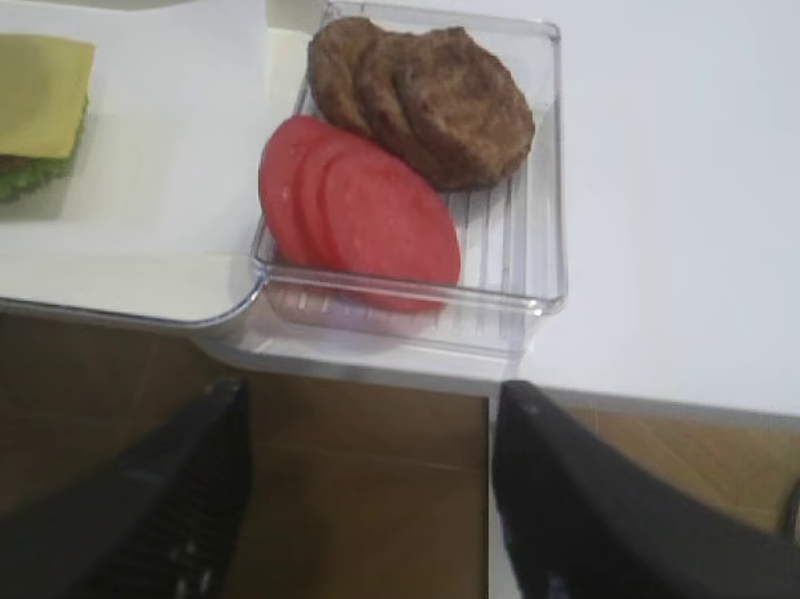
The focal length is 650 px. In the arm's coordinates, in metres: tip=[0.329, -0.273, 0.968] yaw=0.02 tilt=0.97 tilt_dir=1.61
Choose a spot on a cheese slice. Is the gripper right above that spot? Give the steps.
Cheese slice: pixel (17, 87)
Going straight down, the gripper lands at: (385, 581)
Error right in the image ≈ -0.184 m
Error up in the image ≈ 0.224 m
Image right, in the arm's axes = (cos(yaw), sin(yaw)) = (cos(0.02), sin(0.02)) = (1.000, 0.020)
Image up, in the arm's axes = (-sin(yaw), cos(yaw)) = (-0.020, 1.000)
Move = error right * image right + error up * image up = -0.184 * (1.000, 0.020) + 0.224 * (-0.020, 1.000) = (-0.188, 0.220) m
Target = tip + move = (0.329, -0.273) + (-0.188, 0.220) = (0.141, -0.053) m
Distance to move = sqrt((-0.188)^2 + 0.220^2) = 0.289 m
Lined up (within 0.02 m)? 0.289 >= 0.02, so no
